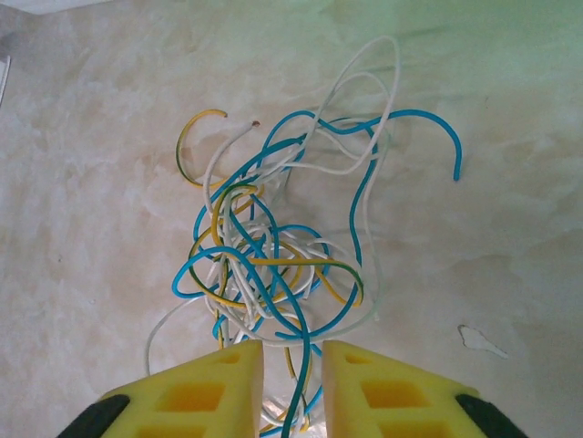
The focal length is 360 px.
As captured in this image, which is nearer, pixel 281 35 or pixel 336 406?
pixel 336 406

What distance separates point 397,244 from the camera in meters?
0.14

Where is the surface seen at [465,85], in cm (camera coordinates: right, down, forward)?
(6.7, -5.3, 13.7)

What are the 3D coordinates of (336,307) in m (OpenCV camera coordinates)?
(0.019, 0.035, 0.150)

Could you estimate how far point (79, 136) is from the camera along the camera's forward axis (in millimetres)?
282

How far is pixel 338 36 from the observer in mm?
170

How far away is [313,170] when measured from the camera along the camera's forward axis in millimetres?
166

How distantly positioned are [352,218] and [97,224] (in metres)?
0.19

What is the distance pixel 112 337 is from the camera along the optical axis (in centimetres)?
22.2

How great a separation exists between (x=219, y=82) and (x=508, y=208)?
0.16 meters

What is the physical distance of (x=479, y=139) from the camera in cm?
13.1

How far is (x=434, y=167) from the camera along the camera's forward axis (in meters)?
0.14

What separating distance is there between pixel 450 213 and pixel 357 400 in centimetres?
9.1

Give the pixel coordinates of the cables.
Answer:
(273, 246)

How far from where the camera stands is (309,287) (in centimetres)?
15.7

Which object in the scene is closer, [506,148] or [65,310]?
[506,148]

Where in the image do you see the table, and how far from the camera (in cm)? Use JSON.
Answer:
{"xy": [82, 274], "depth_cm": 25.0}

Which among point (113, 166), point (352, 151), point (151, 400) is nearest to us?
point (151, 400)

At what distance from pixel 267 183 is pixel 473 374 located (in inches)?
4.61
